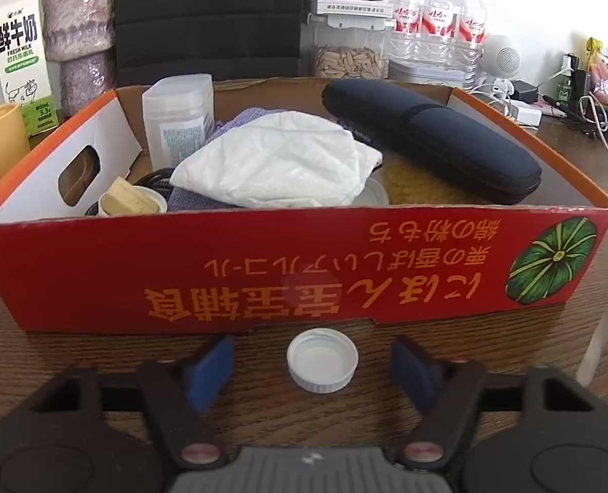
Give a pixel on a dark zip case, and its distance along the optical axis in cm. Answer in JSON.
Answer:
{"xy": [427, 139], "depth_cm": 18.3}

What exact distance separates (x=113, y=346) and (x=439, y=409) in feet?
0.51

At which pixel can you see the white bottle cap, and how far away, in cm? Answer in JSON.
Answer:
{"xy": [323, 362], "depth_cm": 15.6}

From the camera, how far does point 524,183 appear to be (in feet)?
0.55

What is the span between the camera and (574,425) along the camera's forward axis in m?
0.06

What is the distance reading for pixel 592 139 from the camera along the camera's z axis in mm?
518

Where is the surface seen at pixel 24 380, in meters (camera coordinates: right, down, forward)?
(-0.139, 0.066, 0.142)

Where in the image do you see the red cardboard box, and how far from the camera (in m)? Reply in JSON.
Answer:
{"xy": [265, 276], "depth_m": 0.152}

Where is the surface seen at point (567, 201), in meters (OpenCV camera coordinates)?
(0.161, -0.028, 0.191)

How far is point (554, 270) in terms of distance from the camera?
17.3cm

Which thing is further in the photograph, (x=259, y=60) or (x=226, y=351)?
(x=259, y=60)

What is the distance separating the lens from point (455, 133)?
18.1cm

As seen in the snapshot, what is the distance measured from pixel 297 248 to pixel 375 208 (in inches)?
1.29

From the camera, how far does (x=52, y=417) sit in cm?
6.0

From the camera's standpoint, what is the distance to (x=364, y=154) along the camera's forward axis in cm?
18.3

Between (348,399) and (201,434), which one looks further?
(348,399)

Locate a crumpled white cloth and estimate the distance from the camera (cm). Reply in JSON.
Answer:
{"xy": [274, 164], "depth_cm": 18.6}

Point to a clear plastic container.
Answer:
[176, 122]

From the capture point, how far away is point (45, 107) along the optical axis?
419mm

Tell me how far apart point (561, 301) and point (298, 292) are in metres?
0.16

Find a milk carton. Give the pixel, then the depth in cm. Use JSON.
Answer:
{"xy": [20, 56], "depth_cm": 35.4}

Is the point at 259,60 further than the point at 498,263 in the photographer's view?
Yes

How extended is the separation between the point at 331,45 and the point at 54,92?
0.43 m
